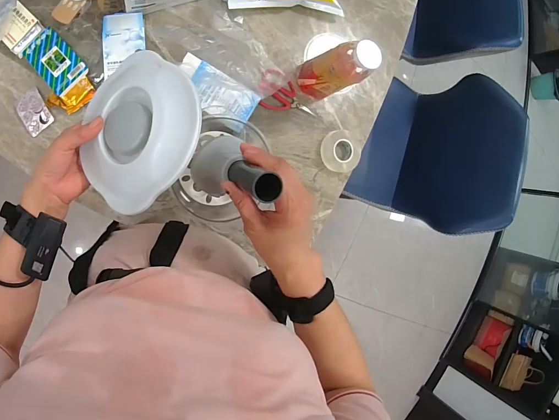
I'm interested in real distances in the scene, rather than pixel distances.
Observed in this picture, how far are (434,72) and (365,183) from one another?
1139 mm

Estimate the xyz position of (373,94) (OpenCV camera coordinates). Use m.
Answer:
(0.200, -0.232, 0.651)

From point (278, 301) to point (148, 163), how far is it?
222mm

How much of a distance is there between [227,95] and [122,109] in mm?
221

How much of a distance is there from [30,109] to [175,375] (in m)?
0.486

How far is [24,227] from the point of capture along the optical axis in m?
0.293

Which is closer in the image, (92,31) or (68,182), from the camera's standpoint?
(68,182)

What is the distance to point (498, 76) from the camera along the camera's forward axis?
5.784 feet

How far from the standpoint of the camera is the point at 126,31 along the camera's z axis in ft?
1.467

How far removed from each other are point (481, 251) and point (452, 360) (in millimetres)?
746

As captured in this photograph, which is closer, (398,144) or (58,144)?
(58,144)

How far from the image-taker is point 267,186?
290mm

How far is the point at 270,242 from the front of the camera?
1.122 ft

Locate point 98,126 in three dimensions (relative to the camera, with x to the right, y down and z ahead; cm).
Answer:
(-19.0, -8.8, 31.4)

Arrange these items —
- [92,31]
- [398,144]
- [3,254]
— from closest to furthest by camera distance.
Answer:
[3,254]
[92,31]
[398,144]

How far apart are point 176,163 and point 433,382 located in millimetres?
2331

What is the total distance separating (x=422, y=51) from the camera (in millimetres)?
974

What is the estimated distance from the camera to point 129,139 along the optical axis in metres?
0.326

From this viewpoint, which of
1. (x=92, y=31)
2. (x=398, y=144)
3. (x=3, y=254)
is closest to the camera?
(x=3, y=254)

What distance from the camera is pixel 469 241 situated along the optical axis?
1.862 meters

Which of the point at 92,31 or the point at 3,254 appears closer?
the point at 3,254

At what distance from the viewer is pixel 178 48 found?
508mm

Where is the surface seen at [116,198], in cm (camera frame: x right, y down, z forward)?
(-16.9, -1.1, 32.4)
